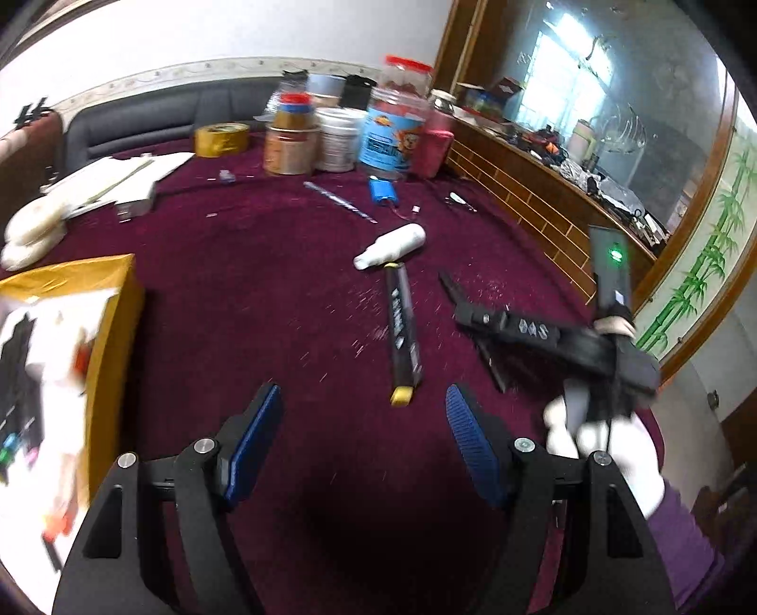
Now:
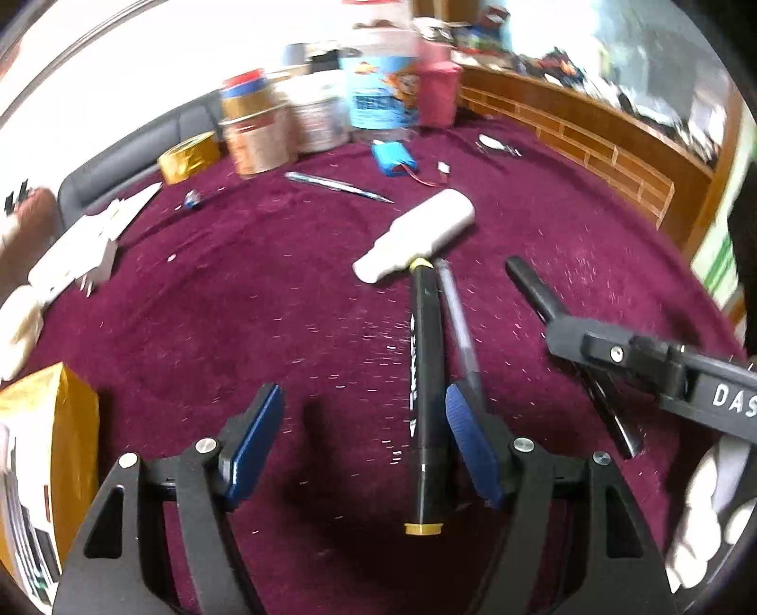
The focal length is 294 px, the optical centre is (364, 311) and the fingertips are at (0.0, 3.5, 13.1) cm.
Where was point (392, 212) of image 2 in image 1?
[375, 229]
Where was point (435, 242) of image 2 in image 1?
[399, 252]
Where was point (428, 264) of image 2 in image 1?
[394, 265]
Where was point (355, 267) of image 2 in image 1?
[354, 259]
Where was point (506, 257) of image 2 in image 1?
[440, 270]
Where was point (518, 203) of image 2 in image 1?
[461, 243]
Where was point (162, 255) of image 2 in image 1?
[202, 210]
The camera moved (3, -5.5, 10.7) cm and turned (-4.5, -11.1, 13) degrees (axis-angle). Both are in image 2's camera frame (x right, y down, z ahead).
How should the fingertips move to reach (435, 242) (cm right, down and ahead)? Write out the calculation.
Match in image 1: (399, 252)
Lens distortion: small
Corrected for the turn = (399, 252) rotated by (4.5, 11.1, -13) degrees = (442, 211)
Disparity in y = 211 - 242 = -31 px
Pixels from centre = 211 - 311 = -100 px
Depth = (focal length · move down - pixels from centre · move ahead) / disparity = (294 · (-5.5) - (-100) · 10.7) / (-31) = (-1617 - (-1070)) / (-31) = -547 / (-31) = 17.6 cm
Right of the camera ≈ 4.5 cm
Down from the camera ≈ -4.3 cm
From the fingertips = (right, down, depth) - fingertips = (4.5, -4.3, 17.6) - (0.0, 3.5, 13.1) = (4.5, -7.8, 4.5) cm
Would closing now pinch that exact spot? no
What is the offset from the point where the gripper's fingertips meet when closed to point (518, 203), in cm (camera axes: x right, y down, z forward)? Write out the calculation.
Match in image 1: (461, 243)
Lens distortion: too large to triangulate
Depth ≈ 23.4 cm
Right of the camera ≈ 14.5 cm
Down from the camera ≈ -10.2 cm
From the fingertips = (right, down, depth) - fingertips = (14.5, -10.2, 23.4) - (0.0, 3.5, 13.1) = (14.5, -13.7, 10.3) cm
Would closing now pinch that exact spot? no
